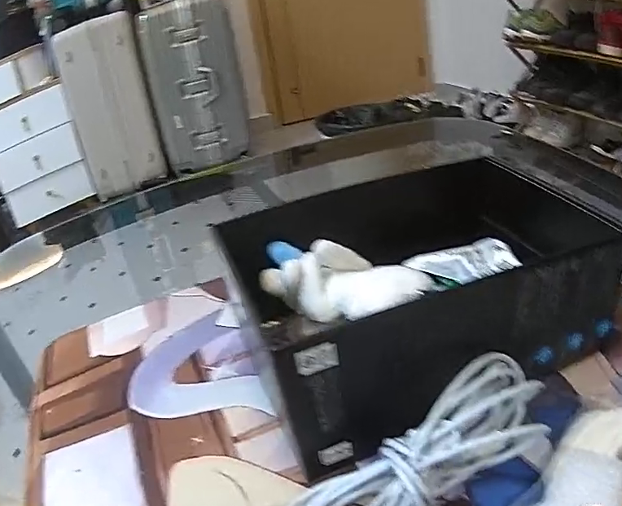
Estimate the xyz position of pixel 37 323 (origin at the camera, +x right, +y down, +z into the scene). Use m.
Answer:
(-0.226, 0.046, 0.367)

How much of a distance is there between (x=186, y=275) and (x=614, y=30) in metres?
1.548

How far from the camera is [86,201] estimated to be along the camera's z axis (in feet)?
6.065

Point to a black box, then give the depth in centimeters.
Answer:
[441, 347], 18.6 centimeters

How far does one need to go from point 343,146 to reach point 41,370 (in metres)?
0.457

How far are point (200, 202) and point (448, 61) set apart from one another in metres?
2.358

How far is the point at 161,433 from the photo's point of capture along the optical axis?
0.767 ft

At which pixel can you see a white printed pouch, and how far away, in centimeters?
(470, 257), 26.3 centimeters

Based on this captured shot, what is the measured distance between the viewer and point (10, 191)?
168.6cm

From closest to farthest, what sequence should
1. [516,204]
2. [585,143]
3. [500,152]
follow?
[516,204], [500,152], [585,143]

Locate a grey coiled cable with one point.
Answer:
[409,477]

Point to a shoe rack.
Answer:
[588,29]

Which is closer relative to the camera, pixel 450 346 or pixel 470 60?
pixel 450 346

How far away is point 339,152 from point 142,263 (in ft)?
0.990

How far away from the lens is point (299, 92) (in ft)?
8.110

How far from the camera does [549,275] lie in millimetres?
192

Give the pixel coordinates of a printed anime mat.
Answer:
(164, 477)

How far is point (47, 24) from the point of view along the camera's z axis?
1.542 metres

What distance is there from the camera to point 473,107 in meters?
2.066

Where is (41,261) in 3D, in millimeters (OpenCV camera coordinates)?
(-290, -5, 486)

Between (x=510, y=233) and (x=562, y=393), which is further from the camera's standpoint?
(x=510, y=233)

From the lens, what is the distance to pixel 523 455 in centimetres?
18.8
